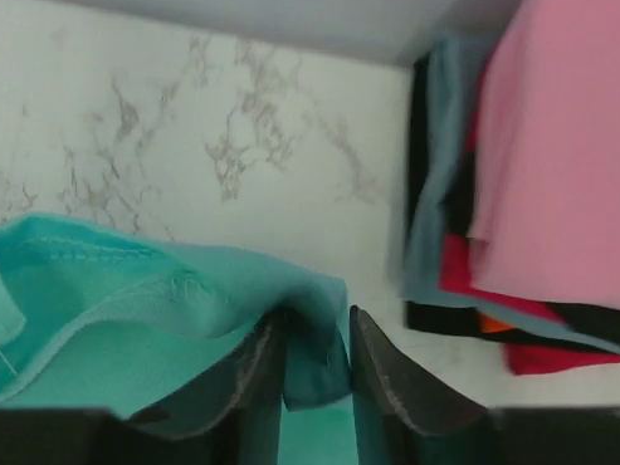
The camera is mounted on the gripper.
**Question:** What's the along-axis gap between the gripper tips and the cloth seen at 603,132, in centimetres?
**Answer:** Roughly 16.4 centimetres.

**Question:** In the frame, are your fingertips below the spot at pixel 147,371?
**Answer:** No.

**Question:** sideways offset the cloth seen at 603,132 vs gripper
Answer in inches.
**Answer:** It's 6.8 inches right.

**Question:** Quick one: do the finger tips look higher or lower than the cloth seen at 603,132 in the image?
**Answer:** The finger tips are lower in the image.

